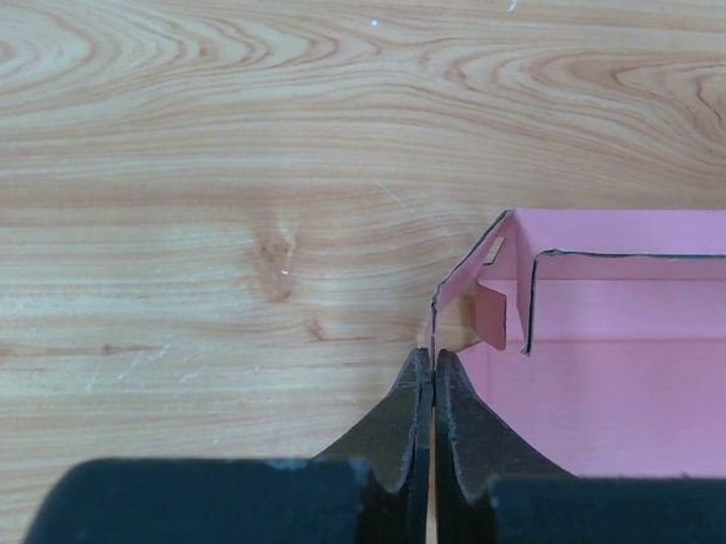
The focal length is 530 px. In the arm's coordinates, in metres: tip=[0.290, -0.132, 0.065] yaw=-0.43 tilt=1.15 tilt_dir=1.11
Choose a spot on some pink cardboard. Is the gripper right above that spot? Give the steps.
Pink cardboard: pixel (651, 387)
Going straight down, the gripper lands at: (421, 382)
Gap right in the image ~ 0.092 m
Gap up in the image ~ -0.001 m
Image right, in the arm's axes = (cos(yaw), sin(yaw)) = (cos(-0.43), sin(-0.43)) = (0.909, -0.417)
Image up, in the arm's axes = (-sin(yaw), cos(yaw)) = (0.417, 0.909)
Move = gap right * image right + gap up * image up = 0.092 * (0.909, -0.417) + (-0.001) * (0.417, 0.909) = (0.083, -0.039) m
New position = tip + move = (0.290, -0.132) + (0.083, -0.039) = (0.373, -0.171) m
Distance to move = sqrt(0.083**2 + (-0.039)**2) = 0.092 m
Lined up (within 0.02 m)? 0.092 >= 0.02, so no
